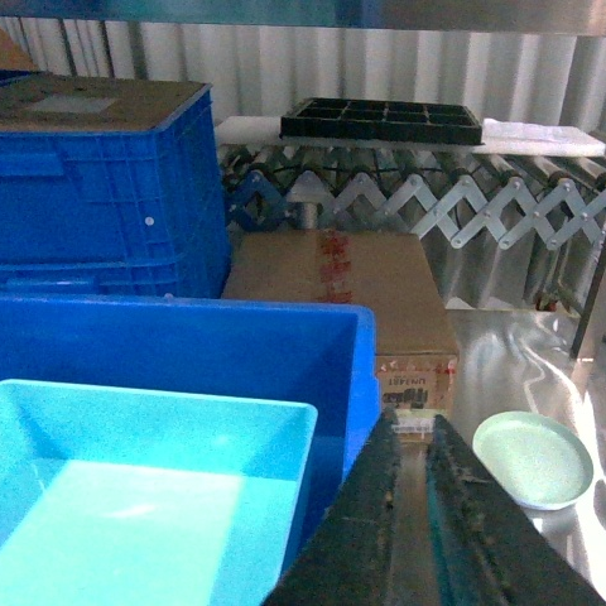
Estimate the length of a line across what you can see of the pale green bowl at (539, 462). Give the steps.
Actual size: about 18.2 cm
Edge pixels: (492, 415), (576, 499)
Size in the image = sqrt((576 - 492)^2 + (499 - 415)^2) = 119 px
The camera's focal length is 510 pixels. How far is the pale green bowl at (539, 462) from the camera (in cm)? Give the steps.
Depth = focal length * actual size / size in the image = 510 * 18.2 / 119 = 78.0 cm
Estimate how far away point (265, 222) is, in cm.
111.8
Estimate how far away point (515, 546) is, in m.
0.065
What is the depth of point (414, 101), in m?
1.561
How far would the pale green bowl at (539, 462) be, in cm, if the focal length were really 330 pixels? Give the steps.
Depth = focal length * actual size / size in the image = 330 * 18.2 / 119 = 50.5 cm
